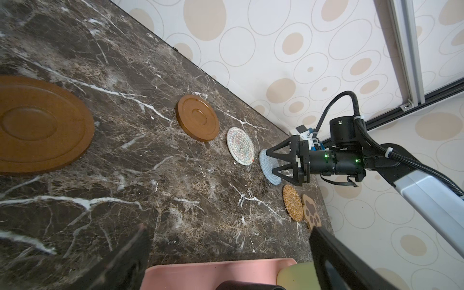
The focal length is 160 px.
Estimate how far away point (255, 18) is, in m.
0.415
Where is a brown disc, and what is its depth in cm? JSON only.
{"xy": [47, 128], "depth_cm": 19.0}
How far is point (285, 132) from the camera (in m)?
0.784
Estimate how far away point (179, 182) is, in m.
0.281
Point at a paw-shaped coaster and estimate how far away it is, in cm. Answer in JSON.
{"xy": [311, 216], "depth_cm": 55.8}
